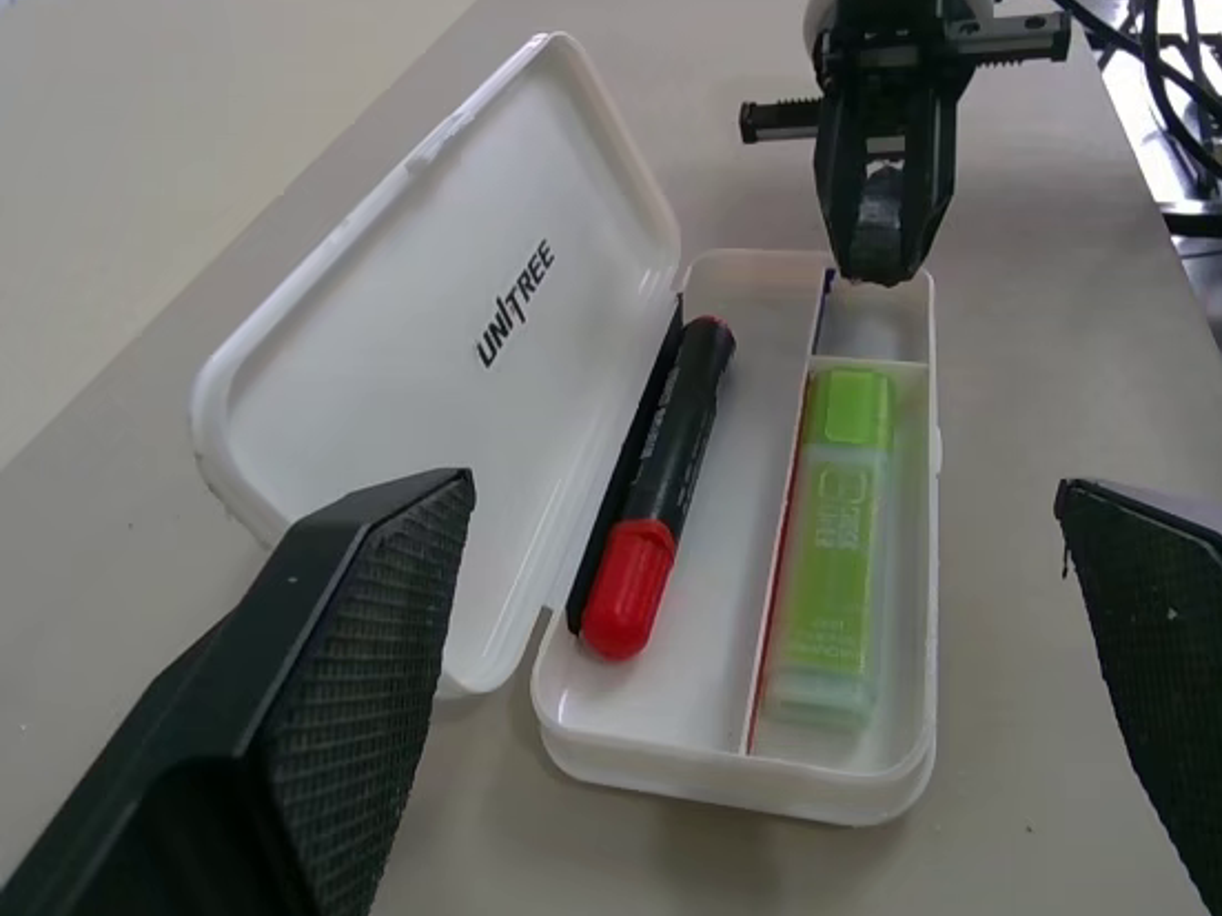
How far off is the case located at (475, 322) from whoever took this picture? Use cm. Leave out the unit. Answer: 21.6
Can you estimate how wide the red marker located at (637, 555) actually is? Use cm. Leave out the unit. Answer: 1.7
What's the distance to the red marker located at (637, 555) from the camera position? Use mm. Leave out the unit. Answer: 225
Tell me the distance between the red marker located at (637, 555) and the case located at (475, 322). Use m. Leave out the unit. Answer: 0.071
